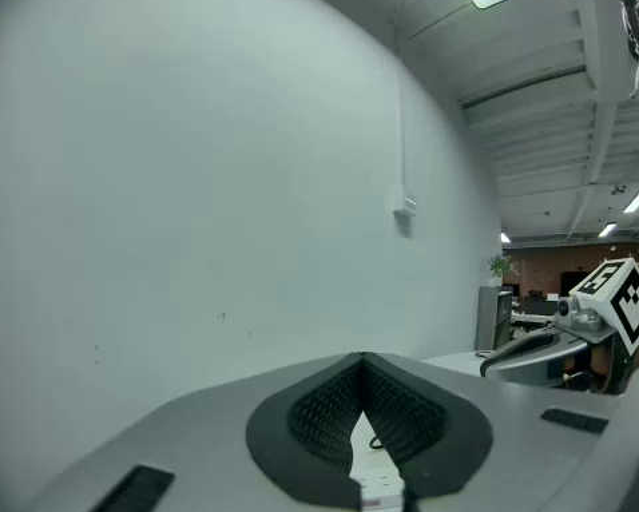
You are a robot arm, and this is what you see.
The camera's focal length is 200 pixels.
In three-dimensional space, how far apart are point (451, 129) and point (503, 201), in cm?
I'd say 297.6 cm.
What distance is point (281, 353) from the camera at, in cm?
43.5 cm.
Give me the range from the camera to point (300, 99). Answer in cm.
Its depth is about 47.3 cm.
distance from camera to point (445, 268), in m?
It's roughly 0.850 m from the lens.
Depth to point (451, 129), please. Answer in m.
It's 1.016 m away.
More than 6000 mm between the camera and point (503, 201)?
No
